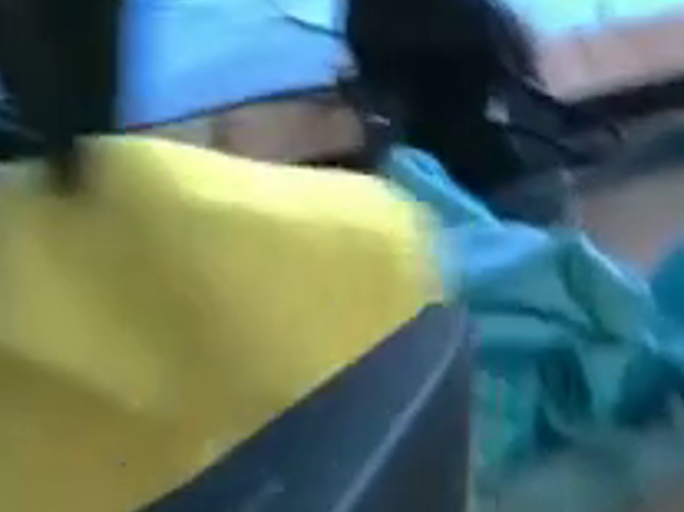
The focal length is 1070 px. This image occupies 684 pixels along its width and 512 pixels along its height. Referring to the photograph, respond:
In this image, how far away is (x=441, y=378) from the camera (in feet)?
0.290

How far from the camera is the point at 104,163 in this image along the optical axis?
0.766ft

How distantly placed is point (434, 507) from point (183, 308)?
0.140m

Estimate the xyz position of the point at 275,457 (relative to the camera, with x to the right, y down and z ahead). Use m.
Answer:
(-0.004, 0.013, 0.076)

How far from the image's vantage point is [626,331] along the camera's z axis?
45.6cm

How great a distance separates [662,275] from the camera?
513 millimetres

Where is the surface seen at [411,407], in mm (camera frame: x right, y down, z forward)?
(6, 11, 82)

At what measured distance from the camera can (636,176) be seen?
647 mm

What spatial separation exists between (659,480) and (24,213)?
327 mm

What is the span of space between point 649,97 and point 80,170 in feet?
1.748

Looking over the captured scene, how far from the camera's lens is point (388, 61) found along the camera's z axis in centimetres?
59.3

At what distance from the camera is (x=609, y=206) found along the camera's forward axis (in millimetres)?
636

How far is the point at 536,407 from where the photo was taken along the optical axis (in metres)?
0.460

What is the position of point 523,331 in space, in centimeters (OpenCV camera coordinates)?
(7.8, 3.2, 45.7)

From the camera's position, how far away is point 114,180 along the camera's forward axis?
230mm
